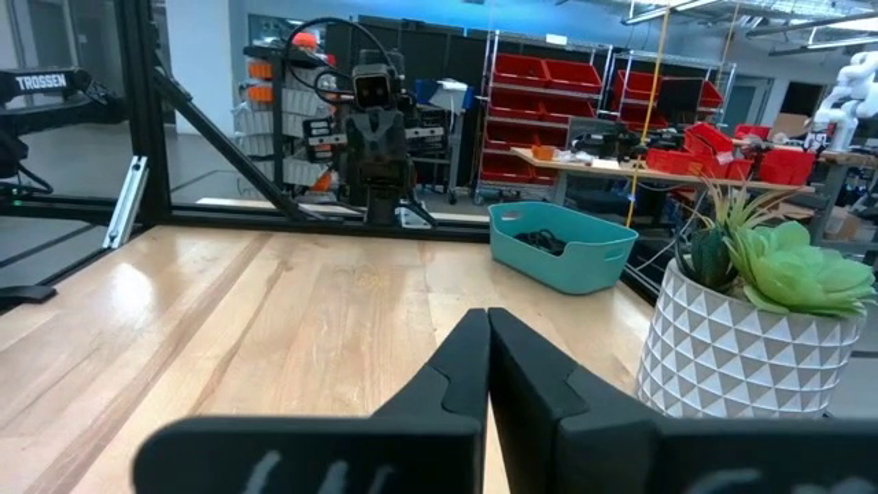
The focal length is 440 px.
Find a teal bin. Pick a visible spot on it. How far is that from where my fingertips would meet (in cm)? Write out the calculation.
Where the fingertips would meet: at (484, 325), depth: about 10.9 cm
Teal bin: at (580, 272), depth: about 56.8 cm
Ahead = object depth - fingertip depth = 56.8 - 10.9 = 45.9 cm
Right of the fingertips: about 16.9 cm
Down from the fingertips: about 1.1 cm
Distance = sqrt(ahead^2 + right^2 + down^2) = sqrt(45.9^2 + 16.9^2 + 1.1^2) = 48.9 cm
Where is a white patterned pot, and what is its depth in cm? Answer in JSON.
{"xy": [738, 361], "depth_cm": 29.7}
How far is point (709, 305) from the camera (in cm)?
30.6
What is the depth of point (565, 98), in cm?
424.1
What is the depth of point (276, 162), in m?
2.65
